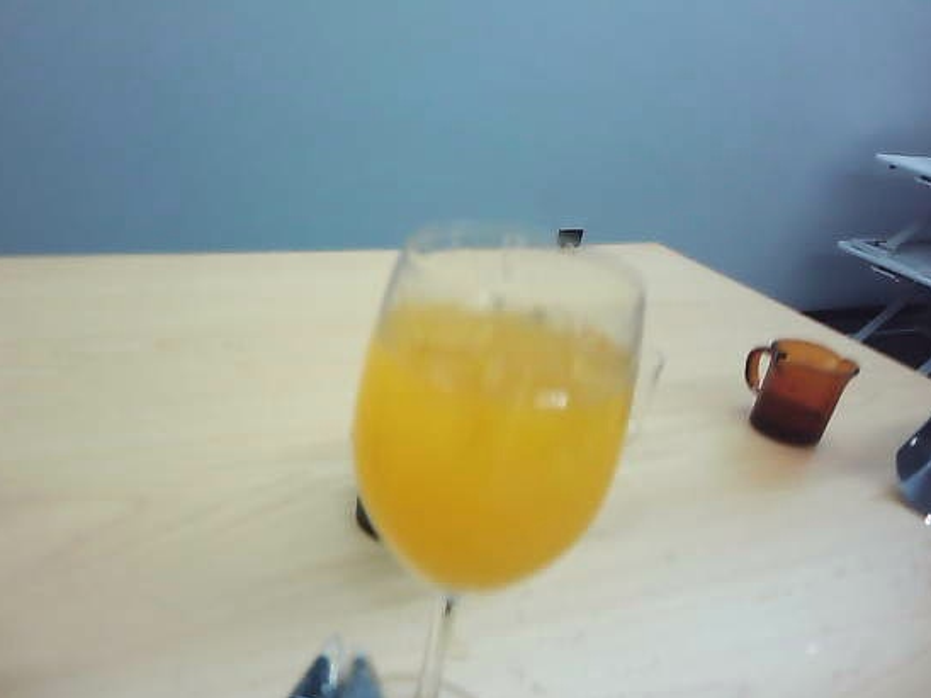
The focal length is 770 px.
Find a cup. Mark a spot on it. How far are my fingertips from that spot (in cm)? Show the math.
Where the fingertips would meet: pixel (336, 689), depth ~ 9.5 cm
Cup: pixel (802, 382), depth ~ 53.6 cm
Forward = object depth - fingertip depth = 53.6 - 9.5 = 44.1 cm
Right of the fingertips ~ 27.9 cm
Down from the fingertips ~ -3.6 cm
Distance = sqrt(forward**2 + right**2 + down**2) = sqrt(44.1**2 + 27.9**2 + (-3.6)**2) = 52.3 cm
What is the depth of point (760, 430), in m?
0.567
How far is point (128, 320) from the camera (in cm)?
59.4
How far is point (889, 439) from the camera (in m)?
0.586
